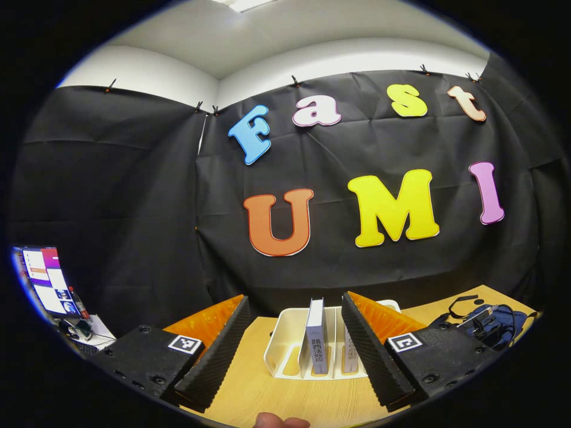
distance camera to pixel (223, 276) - 0.79 metres
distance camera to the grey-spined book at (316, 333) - 0.32 metres
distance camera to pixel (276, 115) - 0.76 metres
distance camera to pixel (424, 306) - 0.52 metres
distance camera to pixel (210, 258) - 0.79 metres
